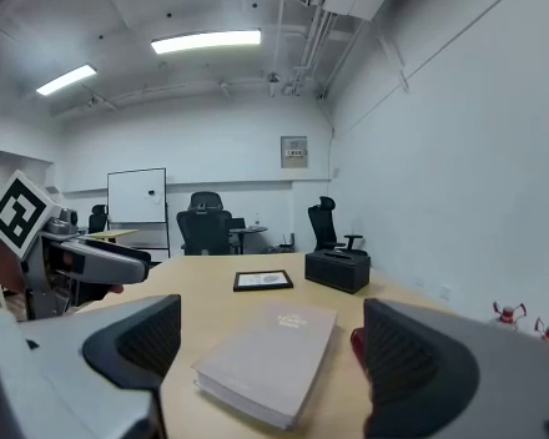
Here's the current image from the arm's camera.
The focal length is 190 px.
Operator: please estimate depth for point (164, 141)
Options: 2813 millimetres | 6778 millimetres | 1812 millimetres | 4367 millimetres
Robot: 2813 millimetres
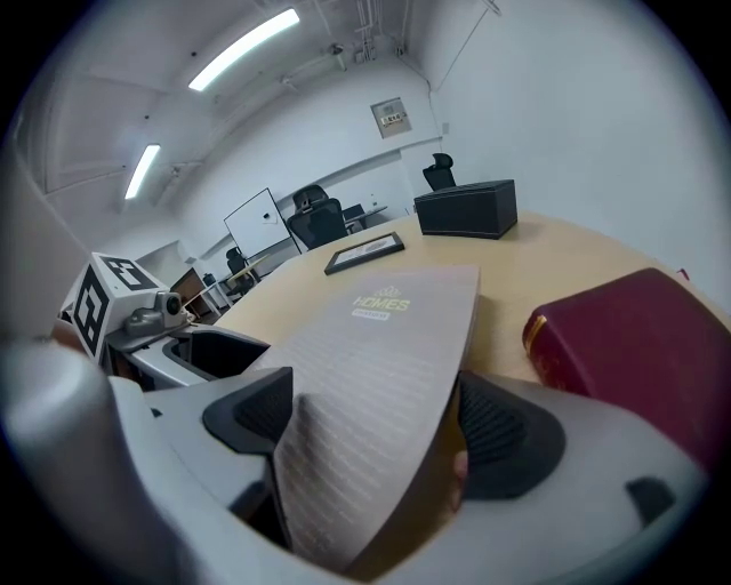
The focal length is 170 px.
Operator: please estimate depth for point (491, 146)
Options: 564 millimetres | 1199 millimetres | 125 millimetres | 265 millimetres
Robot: 1199 millimetres
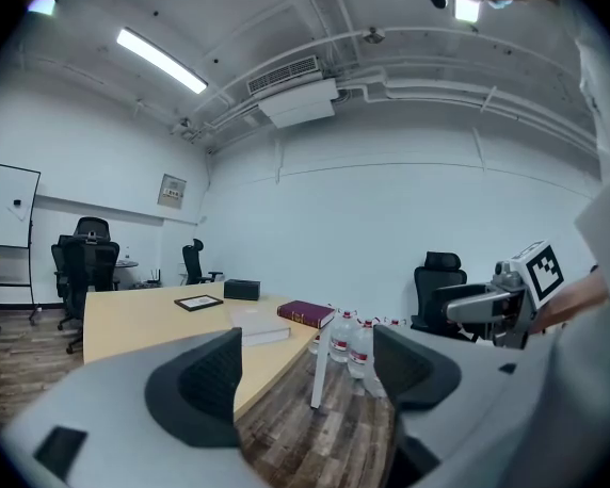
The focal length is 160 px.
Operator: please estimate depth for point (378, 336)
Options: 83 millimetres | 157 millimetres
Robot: 83 millimetres
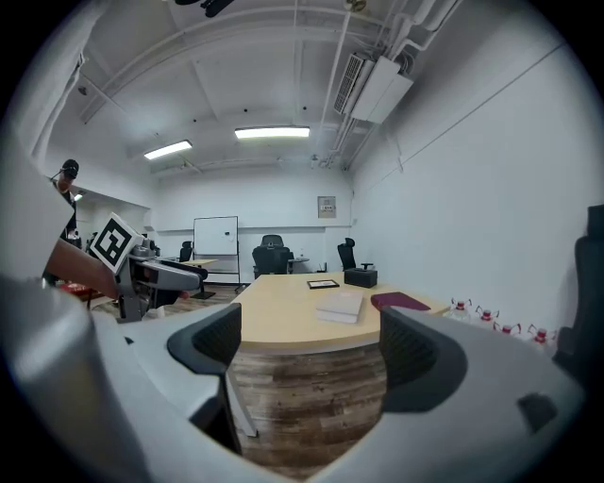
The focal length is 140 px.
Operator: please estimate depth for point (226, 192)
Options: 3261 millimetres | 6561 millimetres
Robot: 3261 millimetres
